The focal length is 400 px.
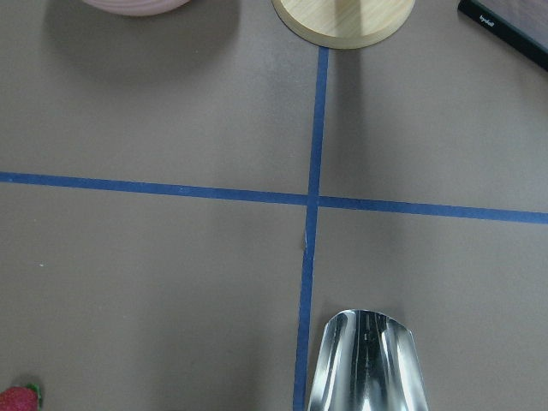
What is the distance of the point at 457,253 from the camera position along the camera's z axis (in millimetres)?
354

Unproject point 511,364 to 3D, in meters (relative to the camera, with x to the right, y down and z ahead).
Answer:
(0.201, 0.136, 0.335)

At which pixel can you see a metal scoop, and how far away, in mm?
(364, 364), 323 mm

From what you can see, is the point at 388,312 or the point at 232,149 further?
the point at 232,149

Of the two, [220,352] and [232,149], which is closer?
[220,352]

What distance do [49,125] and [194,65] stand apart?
0.15 m

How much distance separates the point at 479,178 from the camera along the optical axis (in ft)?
1.20

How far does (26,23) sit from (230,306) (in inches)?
14.12

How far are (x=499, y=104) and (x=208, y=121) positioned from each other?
28.0cm

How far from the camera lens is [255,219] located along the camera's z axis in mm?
363

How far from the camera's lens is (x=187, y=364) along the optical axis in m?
0.34

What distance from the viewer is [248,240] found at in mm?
360

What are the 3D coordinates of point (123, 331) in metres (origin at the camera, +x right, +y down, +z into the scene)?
(-0.133, 0.112, 0.347)

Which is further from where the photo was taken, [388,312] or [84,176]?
[84,176]

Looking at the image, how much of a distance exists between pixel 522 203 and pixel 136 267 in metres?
0.36

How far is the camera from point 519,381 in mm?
332

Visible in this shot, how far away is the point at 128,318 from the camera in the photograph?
0.35m

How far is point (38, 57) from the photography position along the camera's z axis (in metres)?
0.40
